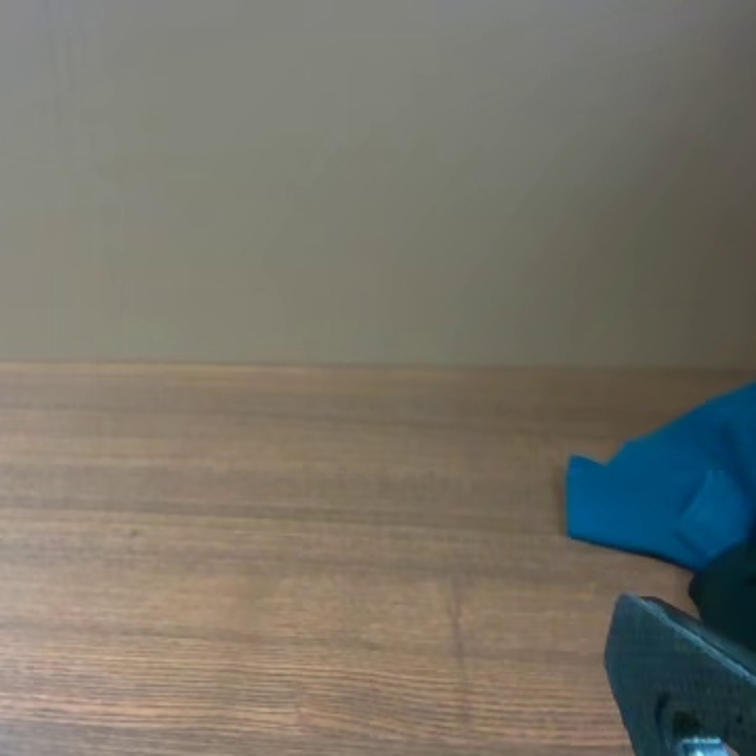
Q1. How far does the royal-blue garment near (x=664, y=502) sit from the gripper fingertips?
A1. Distance is 15.7 in.

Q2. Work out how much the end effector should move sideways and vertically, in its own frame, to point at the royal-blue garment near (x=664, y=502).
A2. It's 8.9 in right and 6.9 in down.

